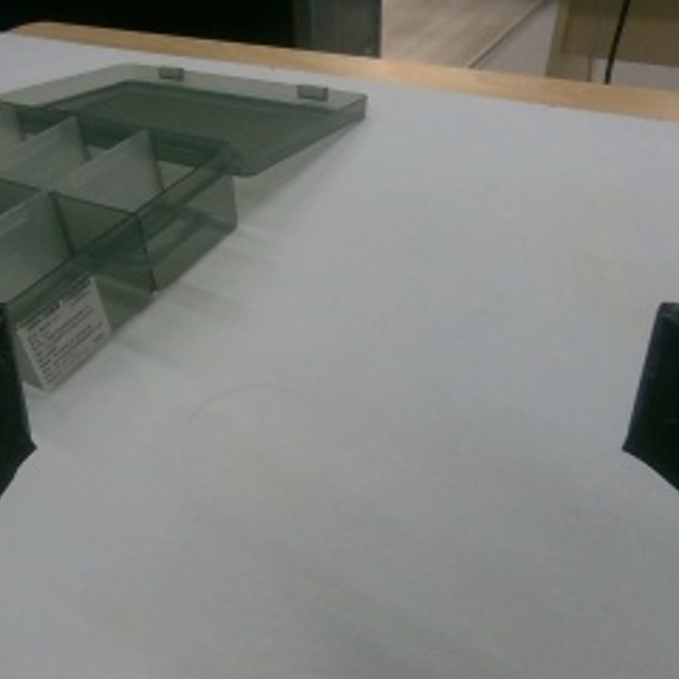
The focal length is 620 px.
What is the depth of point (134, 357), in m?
0.24
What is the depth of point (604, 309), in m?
0.23
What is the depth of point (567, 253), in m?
0.26
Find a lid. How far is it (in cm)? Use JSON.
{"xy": [261, 117], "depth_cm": 39.5}
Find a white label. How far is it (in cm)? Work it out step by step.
Pixel: (63, 332)
Opposite edges: (29, 361), (100, 309)
Span in pixels = √((100 − 29)² + (361 − 309)²) = 88 px
Real span ≈ 3.2 cm
Depth = focal length × real span ÷ span in pixels = 620 × 3.2 ÷ 88 = 22.5 cm
